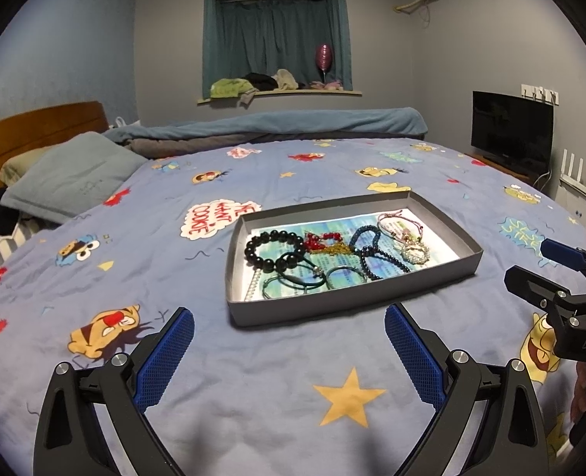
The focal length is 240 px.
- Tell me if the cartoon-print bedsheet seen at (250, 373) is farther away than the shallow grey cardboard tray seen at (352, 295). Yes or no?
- No.
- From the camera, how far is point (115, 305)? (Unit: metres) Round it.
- 0.24 m.
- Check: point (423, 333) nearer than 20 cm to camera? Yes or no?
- Yes.
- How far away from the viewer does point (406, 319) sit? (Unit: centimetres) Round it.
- 8 cm.
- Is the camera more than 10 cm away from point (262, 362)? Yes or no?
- Yes.
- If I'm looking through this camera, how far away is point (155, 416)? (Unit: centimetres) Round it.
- 12 cm.
